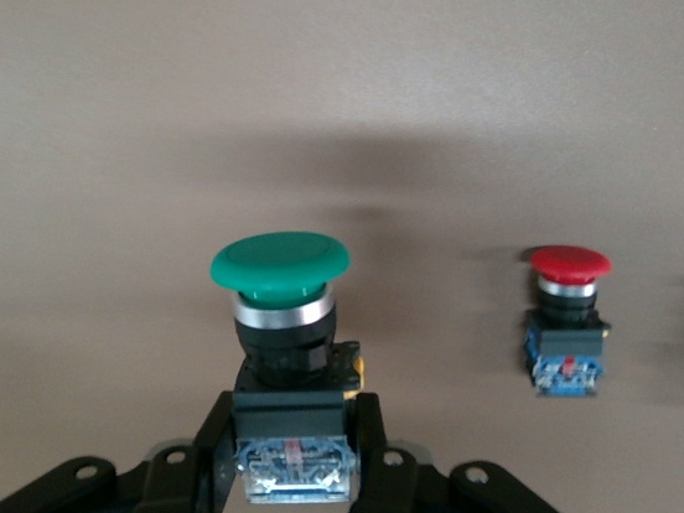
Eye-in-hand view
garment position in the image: can't see any garment
lens-to-point (481, 217) distance (m): 0.27
closer one (the red-capped button, point (161, 254)): red-capped button
